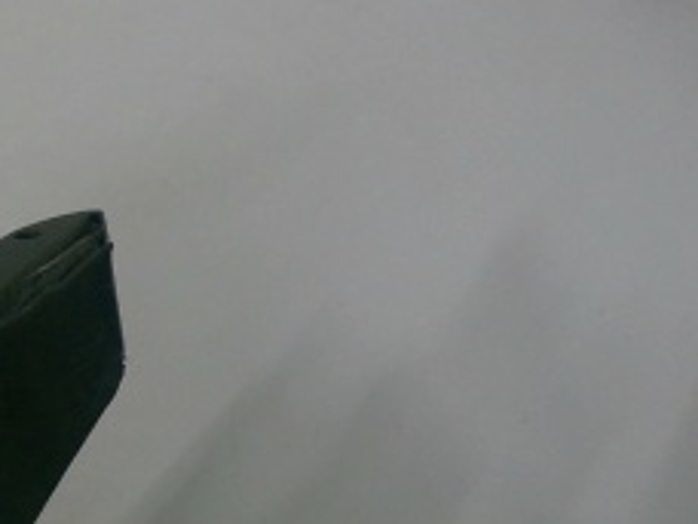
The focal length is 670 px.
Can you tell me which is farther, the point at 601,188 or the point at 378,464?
the point at 601,188

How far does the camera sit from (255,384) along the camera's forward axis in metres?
0.138

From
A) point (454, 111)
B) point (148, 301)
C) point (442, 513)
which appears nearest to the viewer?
point (442, 513)

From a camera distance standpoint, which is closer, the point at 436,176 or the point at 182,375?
the point at 182,375

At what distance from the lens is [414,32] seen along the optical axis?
190mm

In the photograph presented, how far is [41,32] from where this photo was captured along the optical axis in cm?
18.8

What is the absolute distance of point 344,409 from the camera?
0.445 feet

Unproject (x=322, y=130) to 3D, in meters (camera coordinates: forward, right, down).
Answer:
(0.171, -0.006, -0.034)

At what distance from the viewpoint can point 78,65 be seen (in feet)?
0.595

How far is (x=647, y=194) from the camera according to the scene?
165 millimetres

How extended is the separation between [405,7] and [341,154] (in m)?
0.058

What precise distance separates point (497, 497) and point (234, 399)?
5.6cm

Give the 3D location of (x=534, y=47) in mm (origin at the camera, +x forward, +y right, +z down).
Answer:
(189, 53, -62)

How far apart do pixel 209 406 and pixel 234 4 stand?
120 mm

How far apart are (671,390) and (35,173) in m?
0.155

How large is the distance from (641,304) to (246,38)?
0.126 meters

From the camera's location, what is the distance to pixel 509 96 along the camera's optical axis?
179 millimetres

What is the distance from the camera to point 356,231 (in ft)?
0.513

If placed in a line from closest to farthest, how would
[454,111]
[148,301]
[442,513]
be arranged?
[442,513], [148,301], [454,111]

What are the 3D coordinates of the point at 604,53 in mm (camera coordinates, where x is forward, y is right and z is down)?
(188, 74, -60)

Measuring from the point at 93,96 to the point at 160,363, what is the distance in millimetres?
79

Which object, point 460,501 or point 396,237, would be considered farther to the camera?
point 396,237

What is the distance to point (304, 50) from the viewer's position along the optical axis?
0.186 m
